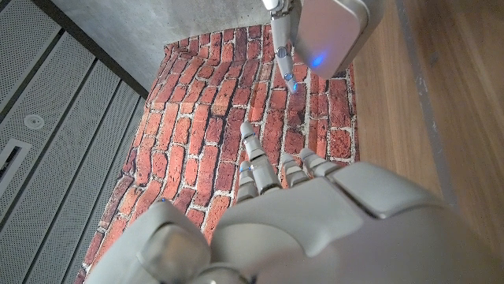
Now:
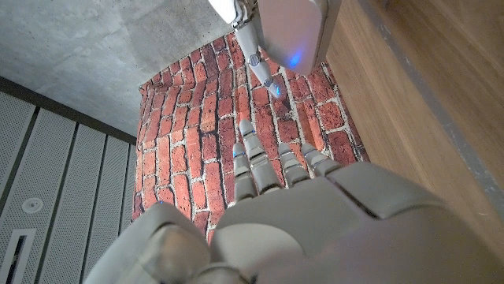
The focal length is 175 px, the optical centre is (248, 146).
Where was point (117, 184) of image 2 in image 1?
[118, 131]
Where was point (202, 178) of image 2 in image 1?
[199, 157]
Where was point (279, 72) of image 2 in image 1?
[304, 82]
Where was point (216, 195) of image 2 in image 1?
[206, 178]
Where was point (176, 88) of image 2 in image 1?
[199, 60]
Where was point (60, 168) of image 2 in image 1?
[68, 96]
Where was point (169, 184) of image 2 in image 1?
[166, 151]
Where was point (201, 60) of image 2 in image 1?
[233, 41]
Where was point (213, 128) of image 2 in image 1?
[223, 113]
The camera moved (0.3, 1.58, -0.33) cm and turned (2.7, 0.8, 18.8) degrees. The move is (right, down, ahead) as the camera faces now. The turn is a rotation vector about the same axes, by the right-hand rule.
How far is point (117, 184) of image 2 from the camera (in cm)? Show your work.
Match in image 1: (118, 131)
Lens distortion: small
With the camera's turn undone = (118, 131) rotated by (-2.7, -0.8, -18.8) degrees = (117, 183)
Shift in y = 183 - 184 = -1 px, too small to triangulate
Depth ≈ 136.3 cm
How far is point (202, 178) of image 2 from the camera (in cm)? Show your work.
Match in image 1: (199, 157)
Lens distortion: small
With the camera's turn undone = (199, 157) rotated by (-2.7, -0.8, -18.8) degrees = (204, 181)
Shift in y = 181 - 178 = 3 px, too small to triangulate
Depth ≈ 61.0 cm
